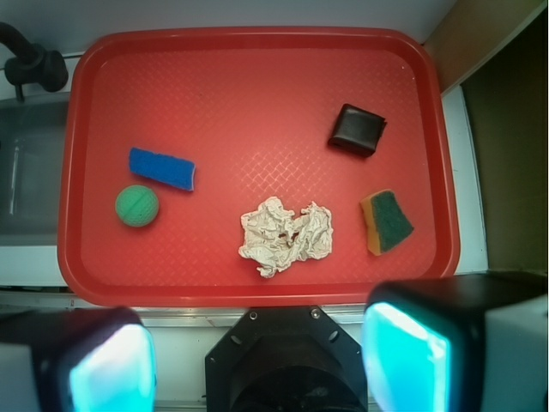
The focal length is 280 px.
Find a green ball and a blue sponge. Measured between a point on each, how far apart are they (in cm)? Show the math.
Green ball: pixel (137, 206), depth ≈ 25.8 cm
Blue sponge: pixel (161, 169), depth ≈ 28.8 cm
Offset in the image plane ≈ 4.0 cm
Depth offset = 28.8 − 25.8 = 3.0 cm
Total distance = √(offset in the image plane² + depth offset²) = √(4.0² + 3.0²) = 5.0 cm
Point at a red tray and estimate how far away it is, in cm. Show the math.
Position in the image: (257, 39)
Edge pixels: (63, 167), (449, 167)
Size in pixels = 449 − 63 = 386 px
Real size ≈ 41.5 cm
Distance = focal length × real size / size in pixels = 280 × 41.5 / 386 = 30.1 cm
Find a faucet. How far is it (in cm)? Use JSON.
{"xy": [30, 60], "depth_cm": 28.5}
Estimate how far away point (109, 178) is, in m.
0.300
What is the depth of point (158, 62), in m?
0.317
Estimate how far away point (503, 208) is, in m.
0.288
